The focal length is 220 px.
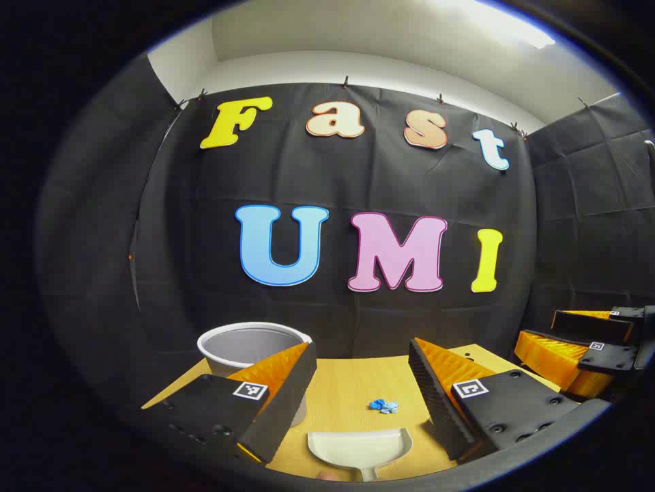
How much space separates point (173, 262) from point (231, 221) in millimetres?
326

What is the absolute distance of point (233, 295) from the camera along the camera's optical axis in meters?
0.693

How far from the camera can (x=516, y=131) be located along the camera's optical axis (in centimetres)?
72.5

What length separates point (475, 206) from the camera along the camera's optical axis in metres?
0.703

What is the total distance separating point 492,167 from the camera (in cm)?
71.3

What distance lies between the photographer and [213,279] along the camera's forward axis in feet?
2.304

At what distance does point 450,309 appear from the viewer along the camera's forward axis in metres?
0.676

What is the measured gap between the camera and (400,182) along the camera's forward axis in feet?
2.325

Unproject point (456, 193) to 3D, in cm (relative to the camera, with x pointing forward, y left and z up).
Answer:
(71.0, -48.6, 23.7)

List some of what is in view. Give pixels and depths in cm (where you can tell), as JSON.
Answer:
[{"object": "white dustpan", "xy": [359, 447]}, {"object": "grey garbage bin", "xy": [250, 345], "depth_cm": 44.2}, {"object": "wooden desk", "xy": [346, 389], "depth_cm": 49.2}]

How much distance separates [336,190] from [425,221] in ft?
1.072

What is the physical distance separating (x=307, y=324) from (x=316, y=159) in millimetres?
646

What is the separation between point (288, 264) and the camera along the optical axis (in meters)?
0.690

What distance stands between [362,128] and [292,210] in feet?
1.497

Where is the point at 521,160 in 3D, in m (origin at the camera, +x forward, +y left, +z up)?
(0.709, -0.983, 0.530)
